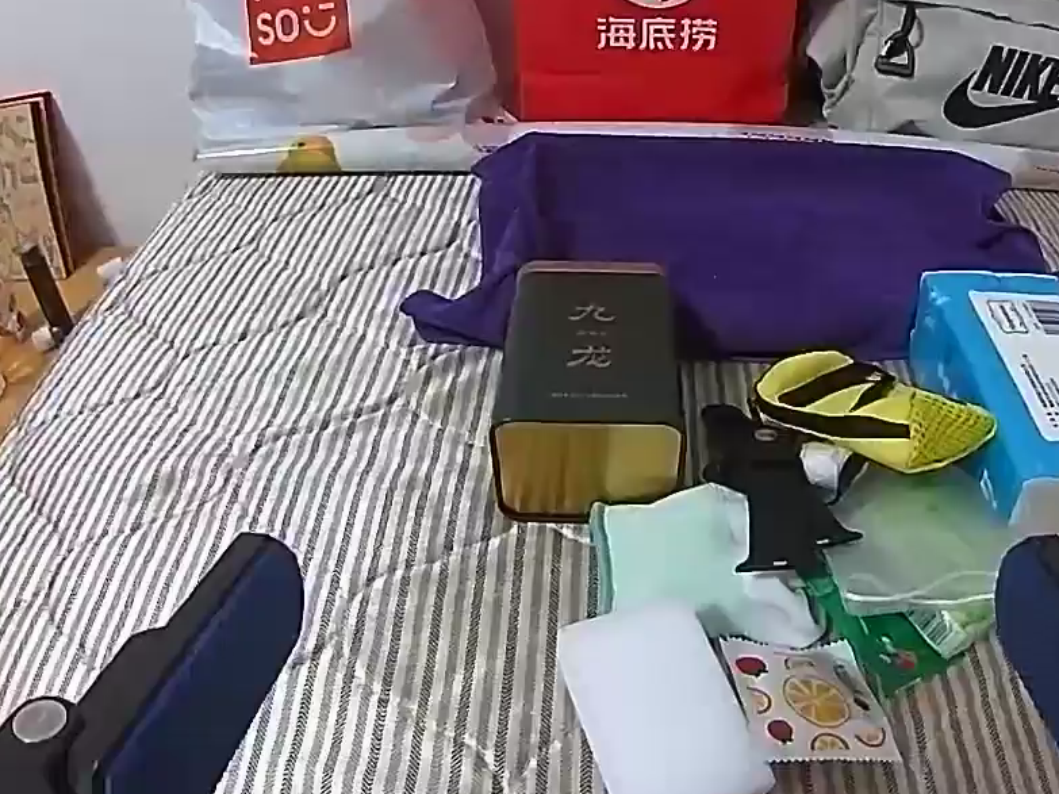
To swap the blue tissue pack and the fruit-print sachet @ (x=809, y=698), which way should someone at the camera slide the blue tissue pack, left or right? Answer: Left
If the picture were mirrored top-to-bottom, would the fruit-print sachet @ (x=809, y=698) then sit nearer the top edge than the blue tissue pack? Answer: Yes
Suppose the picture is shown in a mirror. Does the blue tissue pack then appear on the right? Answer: No
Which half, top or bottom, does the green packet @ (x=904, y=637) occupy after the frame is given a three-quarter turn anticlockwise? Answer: Bottom
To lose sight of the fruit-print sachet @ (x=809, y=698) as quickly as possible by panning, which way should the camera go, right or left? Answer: Left
